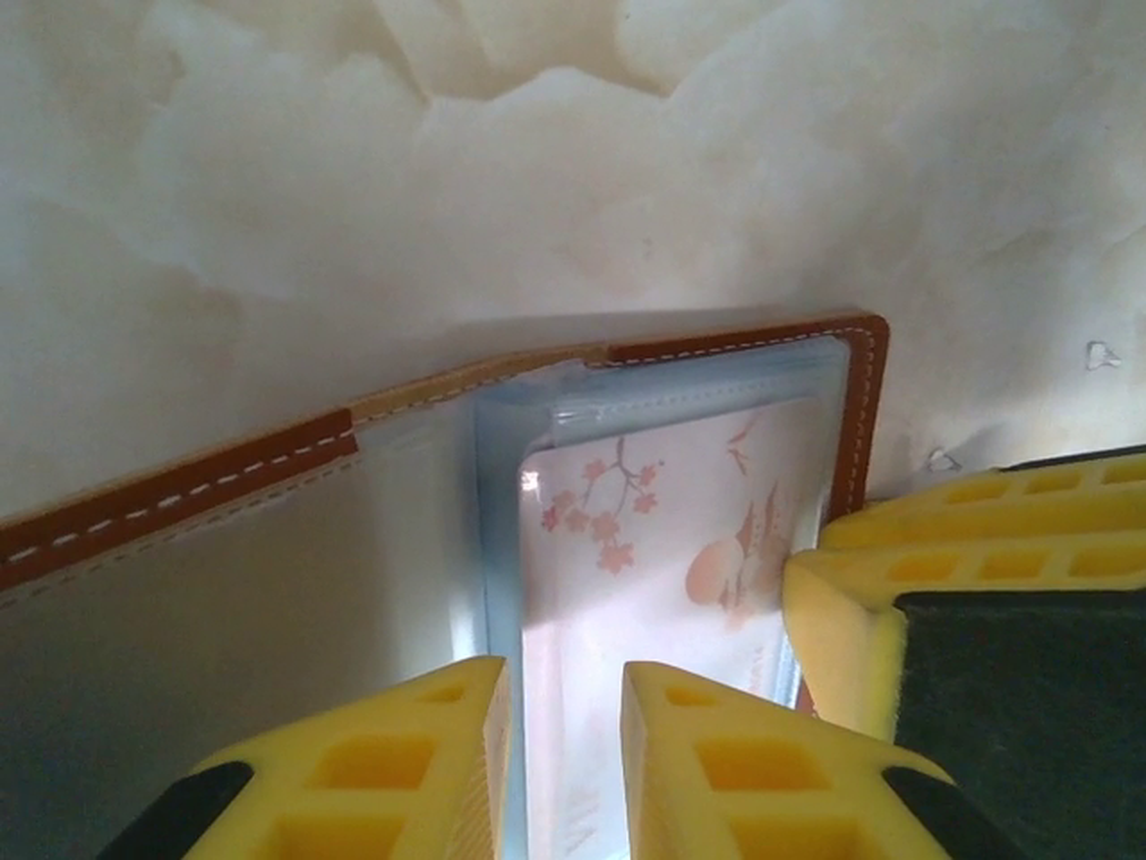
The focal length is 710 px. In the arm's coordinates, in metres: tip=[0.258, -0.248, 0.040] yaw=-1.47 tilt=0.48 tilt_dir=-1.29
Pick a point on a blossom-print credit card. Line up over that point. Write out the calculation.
Blossom-print credit card: pixel (663, 538)
Spot straight below the gripper: (530, 643)
Error right in the image: about 0.022 m
Error up in the image: about 0.011 m
Image right, in the arm's axes = (cos(yaw), sin(yaw)) = (cos(-1.47), sin(-1.47)) = (0.101, -0.995)
Image up, in the arm's axes = (-sin(yaw), cos(yaw)) = (0.995, 0.101)
Move = error right * image right + error up * image up = 0.022 * (0.101, -0.995) + 0.011 * (0.995, 0.101) = (0.013, -0.021) m
Goal = tip + move = (0.258, -0.248) + (0.013, -0.021) = (0.271, -0.269) m
Length of the move = sqrt(0.013^2 + (-0.021)^2) = 0.025 m
Already lined up (within 0.02 m)? 0.025 >= 0.02, so no
